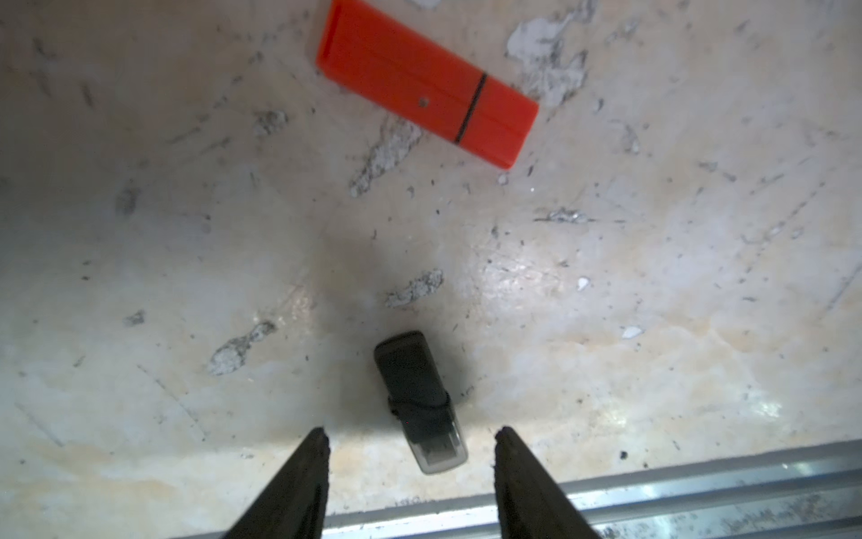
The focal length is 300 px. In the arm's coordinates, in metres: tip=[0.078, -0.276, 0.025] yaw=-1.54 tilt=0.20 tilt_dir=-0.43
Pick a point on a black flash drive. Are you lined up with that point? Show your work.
Black flash drive: pixel (410, 374)
Where the gripper would land: (416, 415)
Gap right in the picture ≈ -0.002 m
Gap up in the picture ≈ 0.015 m
Picture right, in the arm's axes = (cos(yaw), sin(yaw)) = (cos(-1.54), sin(-1.54)) = (0.031, -1.000)
Picture up, in the arm's axes = (-sin(yaw), cos(yaw)) = (1.000, 0.031)
Move = gap right × picture right + gap up × picture up = -0.002 × (0.031, -1.000) + 0.015 × (1.000, 0.031) = (0.015, 0.002) m
New position = tip + move = (0.078, -0.276) + (0.015, 0.002) = (0.093, -0.274) m
Length of the move = √(0.015² + 0.002²) = 0.015 m
Lined up (within 0.02 m)? 0.015 < 0.02, so yes
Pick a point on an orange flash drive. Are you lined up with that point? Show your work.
Orange flash drive: pixel (427, 84)
Where the gripper would land: (416, 415)
Gap right in the picture ≈ 0.003 m
Gap up in the picture ≈ 0.095 m
Picture right, in the arm's axes = (cos(yaw), sin(yaw)) = (cos(-1.54), sin(-1.54)) = (0.031, -1.000)
Picture up, in the arm's axes = (-sin(yaw), cos(yaw)) = (1.000, 0.031)
Move = gap right × picture right + gap up × picture up = 0.003 × (0.031, -1.000) + 0.095 × (1.000, 0.031) = (0.095, 0.000) m
New position = tip + move = (0.078, -0.276) + (0.095, 0.000) = (0.173, -0.276) m
Length of the move = √(0.095² + 0.000²) = 0.095 m
Lined up (within 0.02 m)? 0.095 ≥ 0.02, so no
